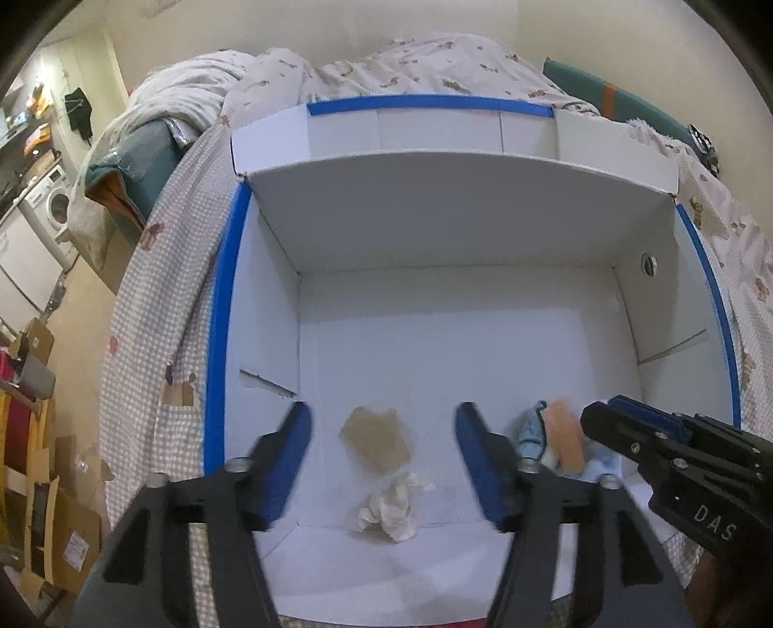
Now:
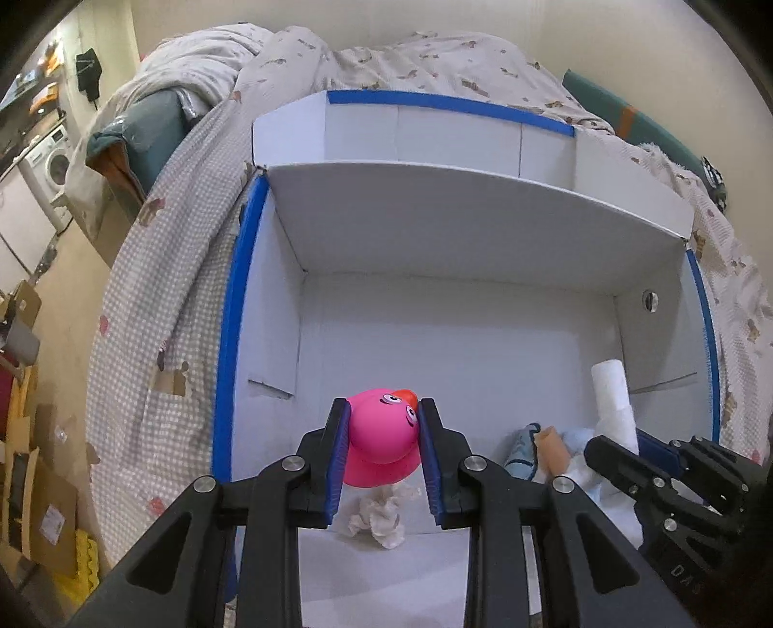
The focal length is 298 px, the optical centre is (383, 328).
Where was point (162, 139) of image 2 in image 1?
[156, 167]
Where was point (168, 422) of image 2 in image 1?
[179, 433]
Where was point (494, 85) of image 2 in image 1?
[475, 82]
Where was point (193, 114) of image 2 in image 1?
[185, 141]
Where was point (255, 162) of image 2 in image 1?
[236, 171]
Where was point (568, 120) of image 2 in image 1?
[552, 106]
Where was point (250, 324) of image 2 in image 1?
[240, 316]
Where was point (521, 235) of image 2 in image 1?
[503, 211]
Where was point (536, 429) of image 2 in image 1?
[543, 406]
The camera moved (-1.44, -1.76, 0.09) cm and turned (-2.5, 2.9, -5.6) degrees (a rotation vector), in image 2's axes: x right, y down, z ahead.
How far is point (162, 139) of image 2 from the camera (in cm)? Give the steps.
Match in image 1: (156, 167)
Lens distortion: too large to triangulate
Depth ≈ 28.7 cm
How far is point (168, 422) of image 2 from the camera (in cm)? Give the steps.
Match in image 1: (179, 433)
Lens distortion: too large to triangulate
Depth ≈ 21.4 cm
